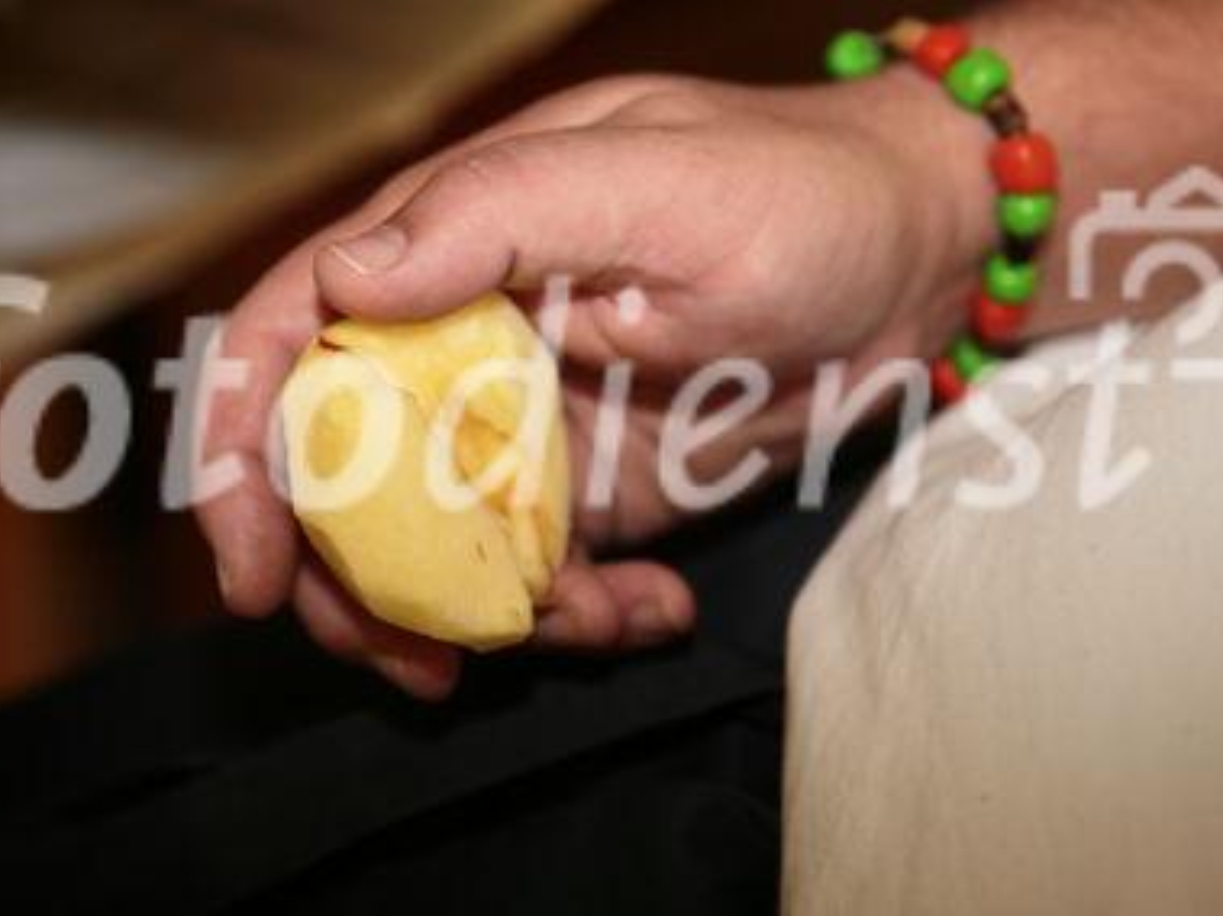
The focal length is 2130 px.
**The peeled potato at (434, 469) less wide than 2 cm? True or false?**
false

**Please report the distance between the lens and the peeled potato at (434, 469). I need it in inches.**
Approximately 14.5 in.

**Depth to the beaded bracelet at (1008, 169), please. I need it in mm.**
About 438 mm from the camera.

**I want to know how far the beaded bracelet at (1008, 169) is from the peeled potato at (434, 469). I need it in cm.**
Close to 14.6 cm.

